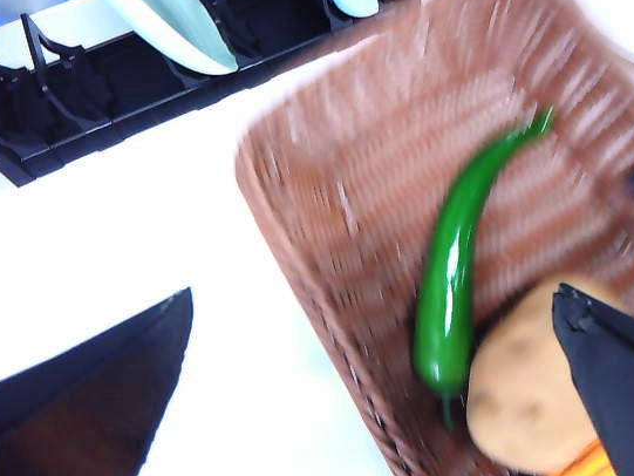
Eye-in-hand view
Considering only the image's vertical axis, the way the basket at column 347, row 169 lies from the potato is up.
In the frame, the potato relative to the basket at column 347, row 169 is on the right.
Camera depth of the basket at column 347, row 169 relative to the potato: farther.
